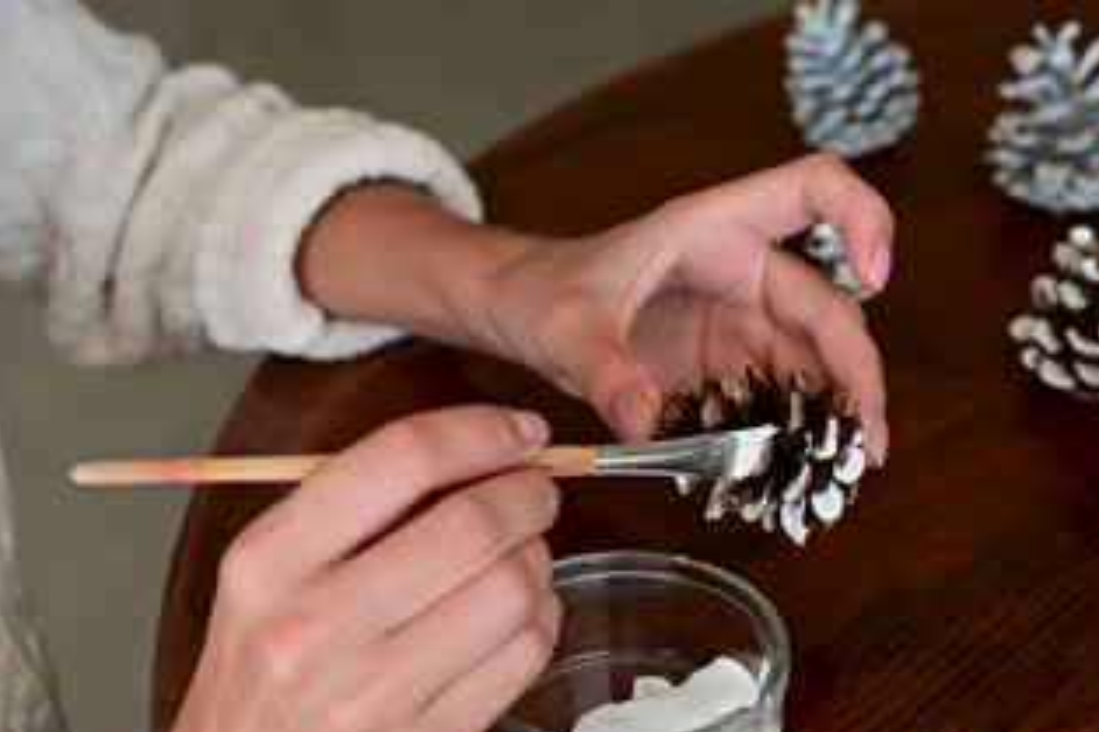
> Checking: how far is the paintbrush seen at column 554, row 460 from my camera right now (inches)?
It's roughly 31 in from the lens.
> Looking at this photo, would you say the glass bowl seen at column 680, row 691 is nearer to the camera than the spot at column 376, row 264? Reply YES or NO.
YES
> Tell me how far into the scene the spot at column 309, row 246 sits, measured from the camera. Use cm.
100 cm, roughly.
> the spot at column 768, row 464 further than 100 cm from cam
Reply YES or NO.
NO
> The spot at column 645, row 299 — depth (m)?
Approximately 0.91 m.
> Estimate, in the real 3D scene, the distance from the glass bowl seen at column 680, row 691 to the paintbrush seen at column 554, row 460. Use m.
Approximately 0.08 m.
